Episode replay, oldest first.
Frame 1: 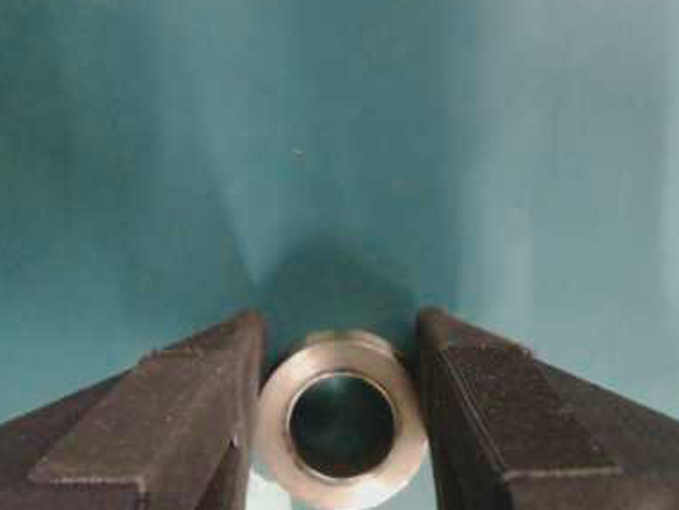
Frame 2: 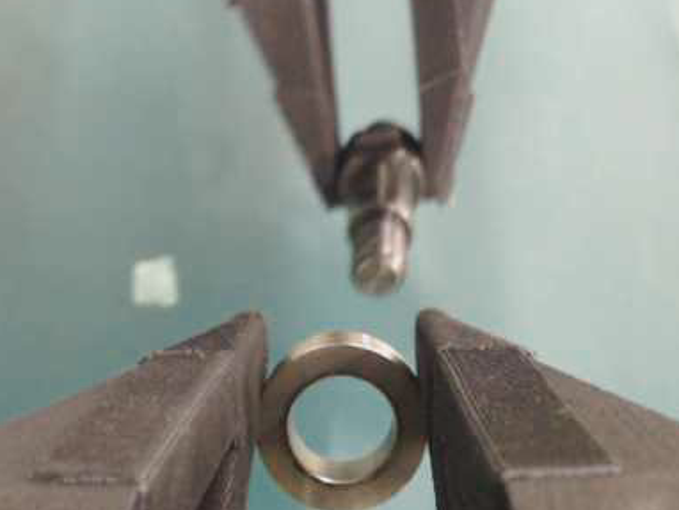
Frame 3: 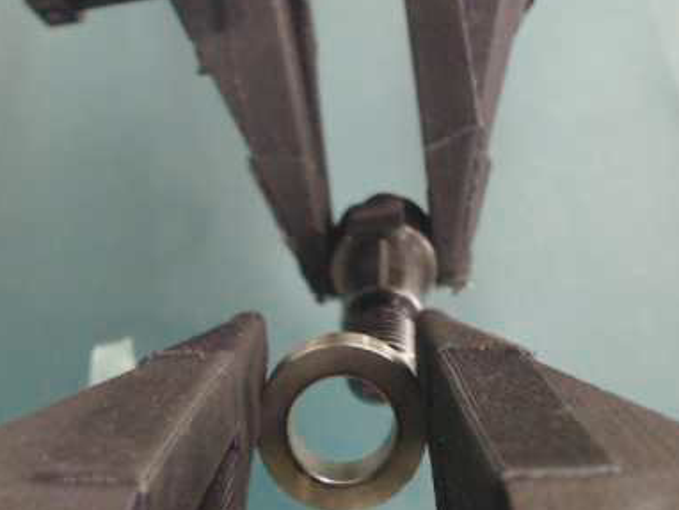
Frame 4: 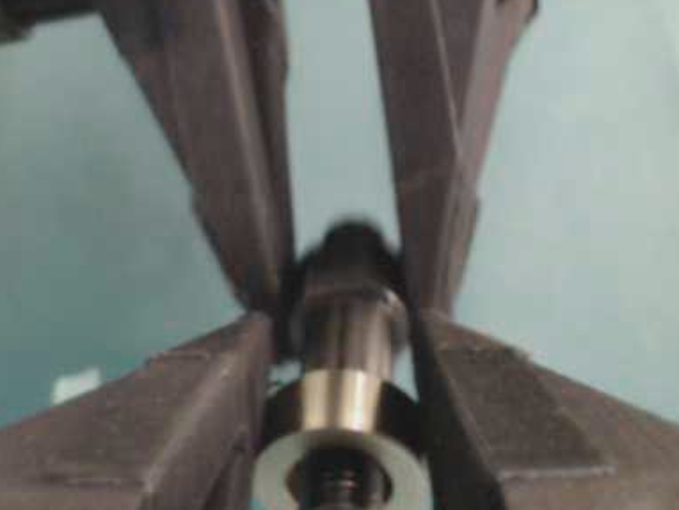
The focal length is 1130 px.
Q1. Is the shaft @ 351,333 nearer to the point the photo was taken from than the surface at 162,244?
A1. yes

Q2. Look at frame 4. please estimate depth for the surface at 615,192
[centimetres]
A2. approximately 33.5 centimeters

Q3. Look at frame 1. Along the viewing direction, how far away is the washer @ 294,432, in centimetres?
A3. approximately 15.1 centimeters

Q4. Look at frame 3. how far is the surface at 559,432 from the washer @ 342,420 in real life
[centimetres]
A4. approximately 20.3 centimeters

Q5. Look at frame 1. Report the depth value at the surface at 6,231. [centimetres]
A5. approximately 15.3 centimeters

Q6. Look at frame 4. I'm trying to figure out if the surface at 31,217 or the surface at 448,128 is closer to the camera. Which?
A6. the surface at 448,128

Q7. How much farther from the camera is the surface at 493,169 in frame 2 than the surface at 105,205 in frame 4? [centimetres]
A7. 6.0 centimeters

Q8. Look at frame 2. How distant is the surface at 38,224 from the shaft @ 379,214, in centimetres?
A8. approximately 17.4 centimeters

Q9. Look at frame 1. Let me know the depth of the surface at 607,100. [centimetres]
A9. approximately 15.1 centimeters

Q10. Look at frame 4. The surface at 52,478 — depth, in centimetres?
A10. approximately 8.6 centimeters

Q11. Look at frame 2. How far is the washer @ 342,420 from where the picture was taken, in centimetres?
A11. approximately 31.1 centimeters

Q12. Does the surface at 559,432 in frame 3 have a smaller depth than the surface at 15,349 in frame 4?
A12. yes

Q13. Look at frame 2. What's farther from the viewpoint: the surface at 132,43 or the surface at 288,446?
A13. the surface at 132,43

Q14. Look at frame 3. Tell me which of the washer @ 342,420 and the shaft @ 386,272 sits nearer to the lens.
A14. the shaft

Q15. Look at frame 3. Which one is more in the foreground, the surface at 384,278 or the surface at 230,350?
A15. the surface at 230,350

